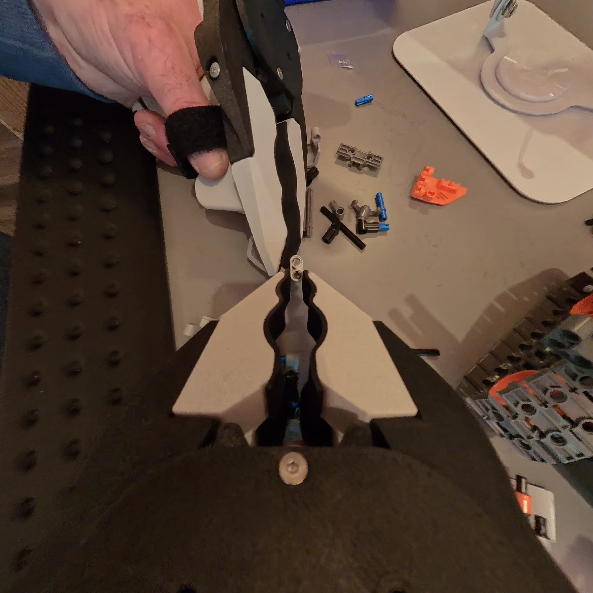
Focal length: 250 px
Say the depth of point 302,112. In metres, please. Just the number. 0.182
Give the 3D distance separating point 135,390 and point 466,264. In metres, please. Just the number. 0.235
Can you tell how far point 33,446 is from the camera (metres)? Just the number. 0.134
